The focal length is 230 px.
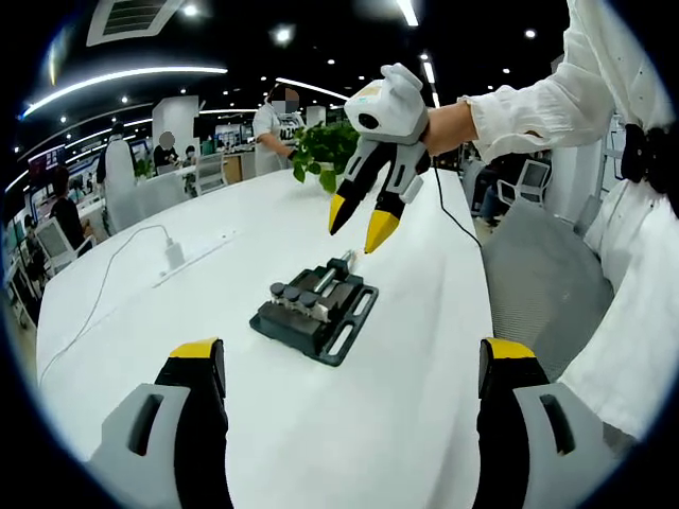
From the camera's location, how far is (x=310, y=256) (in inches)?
17.53

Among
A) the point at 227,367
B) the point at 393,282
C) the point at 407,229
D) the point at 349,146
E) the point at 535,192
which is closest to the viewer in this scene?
the point at 227,367

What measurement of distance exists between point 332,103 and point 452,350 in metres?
6.81

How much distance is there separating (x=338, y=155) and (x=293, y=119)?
3.941ft

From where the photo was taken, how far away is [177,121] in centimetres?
390.1

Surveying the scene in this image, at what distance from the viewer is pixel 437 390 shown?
0.19 m

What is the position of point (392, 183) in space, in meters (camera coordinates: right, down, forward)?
(0.046, -0.067, 0.227)

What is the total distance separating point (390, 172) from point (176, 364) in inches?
9.66

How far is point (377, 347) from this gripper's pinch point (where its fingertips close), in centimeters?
15.4

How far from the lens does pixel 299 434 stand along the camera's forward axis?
0.15 meters

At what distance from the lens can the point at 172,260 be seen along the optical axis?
368 millimetres

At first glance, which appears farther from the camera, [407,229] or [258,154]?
[258,154]

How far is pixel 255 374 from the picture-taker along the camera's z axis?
207 mm

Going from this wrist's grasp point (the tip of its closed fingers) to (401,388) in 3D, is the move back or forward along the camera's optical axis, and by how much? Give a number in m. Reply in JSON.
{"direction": "forward", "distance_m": 0.083}

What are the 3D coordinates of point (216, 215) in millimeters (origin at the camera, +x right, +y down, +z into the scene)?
(-450, -107, 670)

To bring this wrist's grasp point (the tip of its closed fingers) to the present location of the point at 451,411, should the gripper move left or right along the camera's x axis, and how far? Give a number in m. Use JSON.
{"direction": "right", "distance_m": 0.103}

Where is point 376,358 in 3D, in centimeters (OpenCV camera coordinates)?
(3.3, 13.1, 23.7)

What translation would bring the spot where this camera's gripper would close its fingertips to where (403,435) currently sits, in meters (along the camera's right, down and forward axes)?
(0.049, 0.119, 0.034)

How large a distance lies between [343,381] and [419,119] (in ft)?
0.95

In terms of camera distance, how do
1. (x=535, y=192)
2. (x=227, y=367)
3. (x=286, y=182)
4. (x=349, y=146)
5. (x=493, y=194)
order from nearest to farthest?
(x=227, y=367), (x=349, y=146), (x=286, y=182), (x=535, y=192), (x=493, y=194)

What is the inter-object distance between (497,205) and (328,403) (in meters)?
2.92

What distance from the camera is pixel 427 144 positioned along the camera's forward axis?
22.3 cm

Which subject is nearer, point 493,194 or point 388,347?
point 388,347

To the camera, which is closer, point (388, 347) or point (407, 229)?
point (388, 347)

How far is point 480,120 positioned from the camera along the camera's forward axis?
0.21 meters

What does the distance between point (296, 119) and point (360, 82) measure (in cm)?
470.0

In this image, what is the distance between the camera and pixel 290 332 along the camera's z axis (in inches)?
9.00
